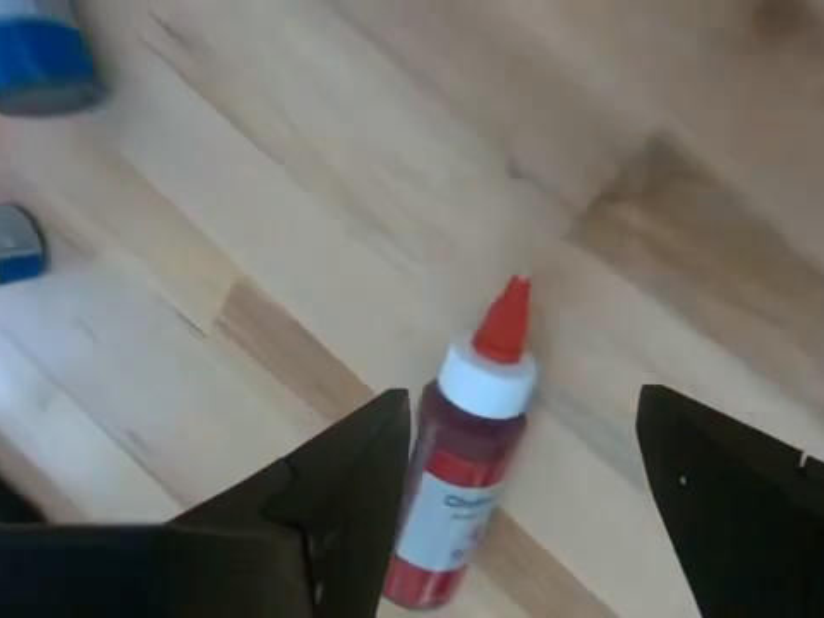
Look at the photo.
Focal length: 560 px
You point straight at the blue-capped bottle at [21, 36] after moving 16.1 centimetres left and 7.9 centimetres up.
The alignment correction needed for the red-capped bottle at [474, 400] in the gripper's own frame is 1.2 centimetres left and 2.2 centimetres down.
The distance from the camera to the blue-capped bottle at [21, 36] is 18.0 centimetres.
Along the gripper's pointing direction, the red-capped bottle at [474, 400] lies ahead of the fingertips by 4.4 centimetres.
